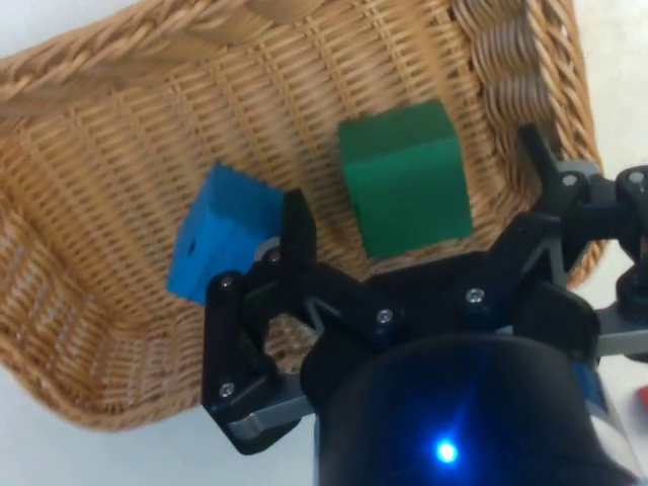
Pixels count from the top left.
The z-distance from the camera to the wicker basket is 30 centimetres.
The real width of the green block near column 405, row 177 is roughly 5 centimetres.
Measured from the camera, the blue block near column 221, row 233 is 27 centimetres away.
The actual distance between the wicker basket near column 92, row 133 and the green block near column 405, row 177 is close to 16 centimetres.
